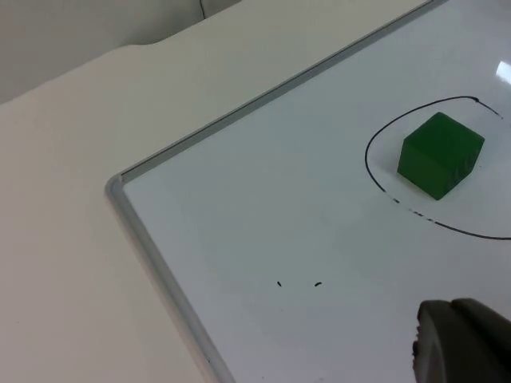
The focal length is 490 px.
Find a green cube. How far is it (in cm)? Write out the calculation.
Location: (440, 154)
Opposite edges: (416, 185), (460, 123)
Size in the image = sqrt((460 - 416)^2 + (185 - 123)^2) = 76 px
Real size: about 6.7 cm
Distance from the camera = focal length * real size / size in the image = 490 * 6.7 / 76 = 43.2 cm
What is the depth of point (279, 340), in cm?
40.9
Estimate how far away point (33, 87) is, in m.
0.64
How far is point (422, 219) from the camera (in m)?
0.45
